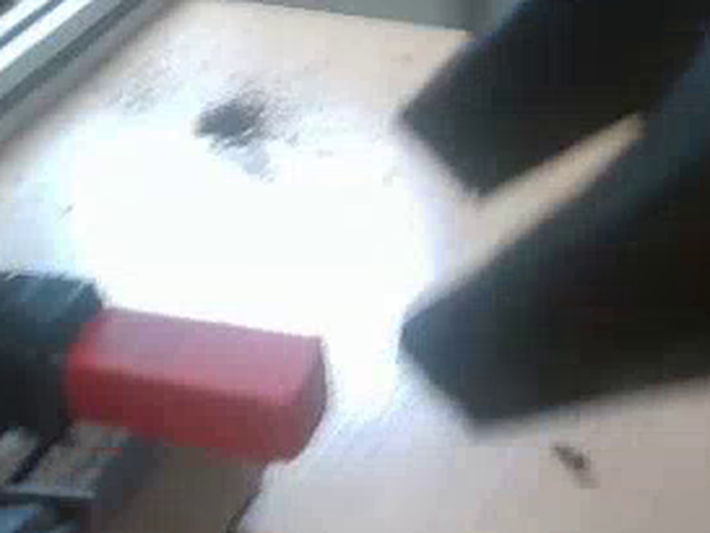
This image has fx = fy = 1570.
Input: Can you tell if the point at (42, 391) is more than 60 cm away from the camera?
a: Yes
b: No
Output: b
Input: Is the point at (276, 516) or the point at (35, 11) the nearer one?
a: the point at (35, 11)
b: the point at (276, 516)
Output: b
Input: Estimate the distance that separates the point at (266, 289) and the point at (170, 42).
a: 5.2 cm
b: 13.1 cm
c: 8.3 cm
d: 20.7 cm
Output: d
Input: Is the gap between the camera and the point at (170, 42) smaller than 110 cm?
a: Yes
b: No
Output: a
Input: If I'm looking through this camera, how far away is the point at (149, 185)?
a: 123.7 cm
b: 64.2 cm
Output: b
